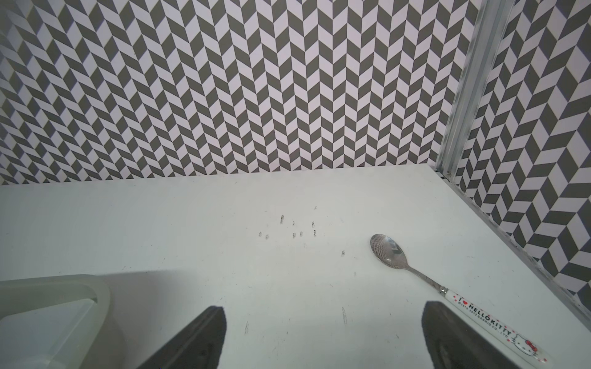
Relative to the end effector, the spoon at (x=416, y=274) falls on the right.
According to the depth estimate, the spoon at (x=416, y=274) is twenty-four centimetres from the camera.
